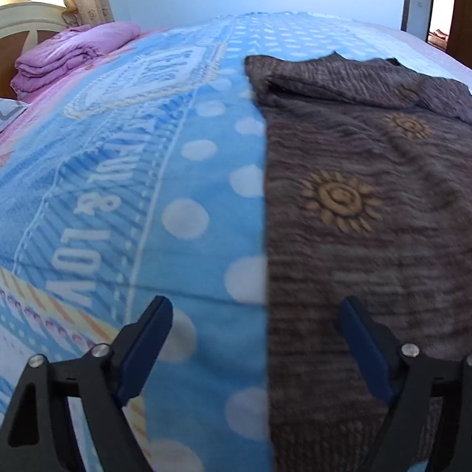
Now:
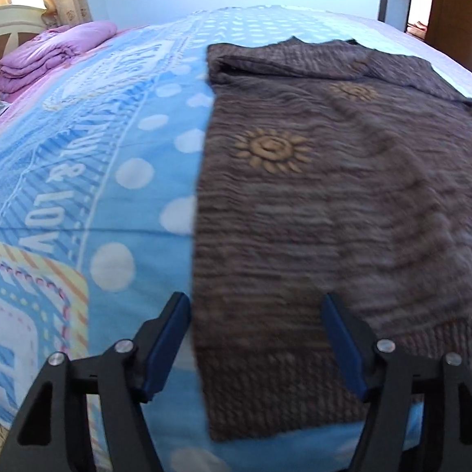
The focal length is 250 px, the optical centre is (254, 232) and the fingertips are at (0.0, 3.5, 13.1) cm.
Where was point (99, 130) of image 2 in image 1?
[133, 152]
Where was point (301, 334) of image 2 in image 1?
[369, 403]
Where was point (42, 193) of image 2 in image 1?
[70, 227]
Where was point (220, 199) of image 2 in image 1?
[295, 266]
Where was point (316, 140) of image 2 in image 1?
[383, 189]
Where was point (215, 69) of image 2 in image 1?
[264, 89]
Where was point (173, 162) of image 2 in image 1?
[231, 208]
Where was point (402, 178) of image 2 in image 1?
[464, 239]
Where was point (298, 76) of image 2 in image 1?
[349, 103]
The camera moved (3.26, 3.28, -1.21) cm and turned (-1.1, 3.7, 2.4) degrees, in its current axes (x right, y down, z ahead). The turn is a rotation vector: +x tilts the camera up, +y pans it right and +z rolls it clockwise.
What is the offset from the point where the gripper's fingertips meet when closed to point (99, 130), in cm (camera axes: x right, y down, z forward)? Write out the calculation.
Same point in image 1: (133, 152)
Lens distortion: too large to triangulate
Estimated depth ≈ 20.0 cm
Right of the camera ≈ -15.5 cm
Down from the camera ≈ -10.2 cm
Offset = (right, down, depth) − fingertips = (-15.5, -10.2, 20.0) − (0.0, 3.5, 13.1) = (-15.5, -13.7, 6.9) cm
Between the fingers? no
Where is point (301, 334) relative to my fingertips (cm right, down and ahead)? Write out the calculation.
Same point in image 1: (369, 403)
Lens distortion: too large to triangulate
Estimated depth ≈ 10.6 cm
Right of the camera ≈ 2.2 cm
Down from the camera ≈ 4.7 cm
Offset = (right, down, depth) − fingertips = (2.2, 4.7, 10.6) − (0.0, 3.5, 13.1) = (2.2, 1.2, -2.5) cm
Between the fingers? maybe
